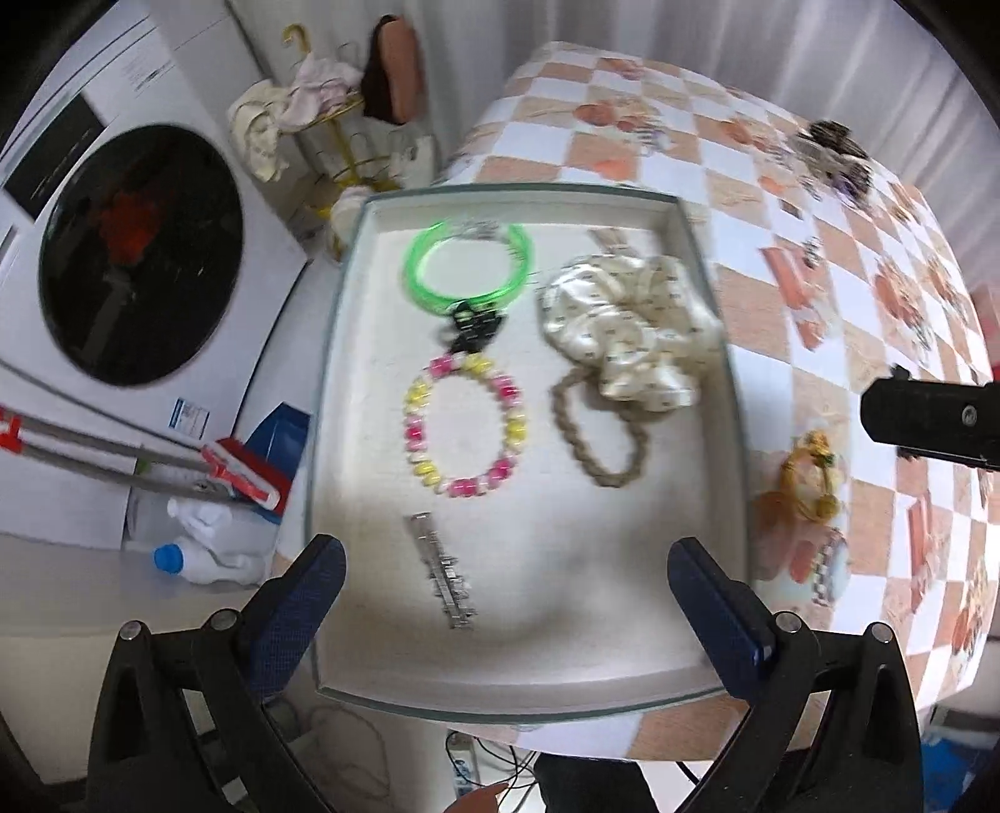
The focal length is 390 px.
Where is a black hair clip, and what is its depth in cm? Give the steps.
Position in the image: (477, 326)
Opposite edges: (476, 352), (477, 307)
Apparent size = sqrt((477 - 476)**2 + (352 - 307)**2) = 45 px
Actual size ~ 2.3 cm
Depth = focal length * actual size / apparent size = 390 * 2.3 / 45 = 19.9 cm
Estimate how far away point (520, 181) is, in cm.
25.7
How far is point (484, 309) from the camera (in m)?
0.209
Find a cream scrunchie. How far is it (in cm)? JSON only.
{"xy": [630, 317], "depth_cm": 17.9}
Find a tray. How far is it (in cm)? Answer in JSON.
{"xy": [581, 628], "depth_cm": 17.3}
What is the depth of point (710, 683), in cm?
14.1
